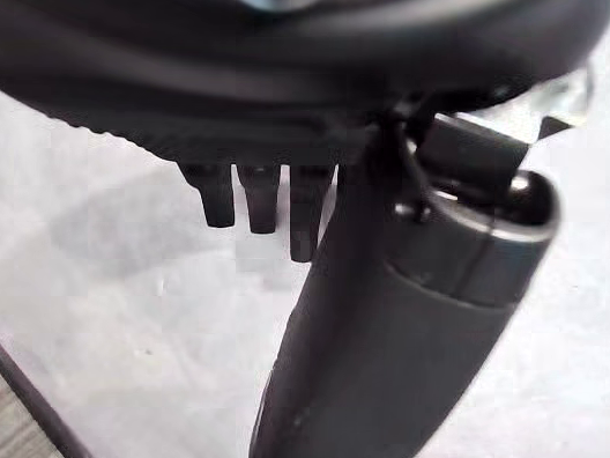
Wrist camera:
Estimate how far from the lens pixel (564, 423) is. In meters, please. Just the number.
0.177
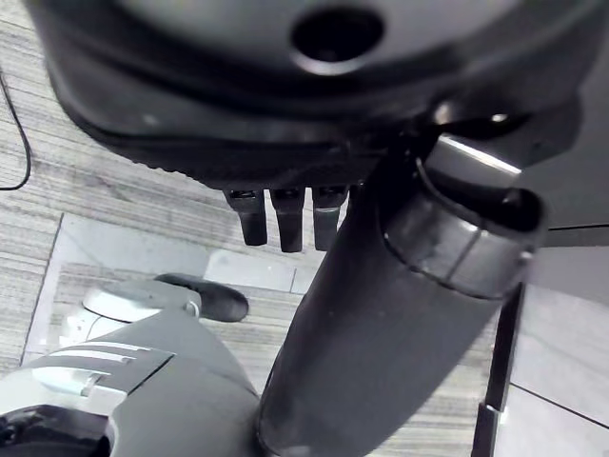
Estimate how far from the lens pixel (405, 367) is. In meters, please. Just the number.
0.060
